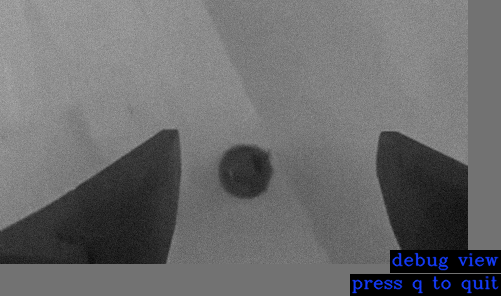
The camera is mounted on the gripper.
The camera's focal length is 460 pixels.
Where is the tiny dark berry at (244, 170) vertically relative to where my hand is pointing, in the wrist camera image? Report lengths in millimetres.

18 millimetres down

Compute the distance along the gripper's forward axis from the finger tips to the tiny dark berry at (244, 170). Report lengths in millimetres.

24 millimetres

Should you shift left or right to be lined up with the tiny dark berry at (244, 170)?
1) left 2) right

1) left

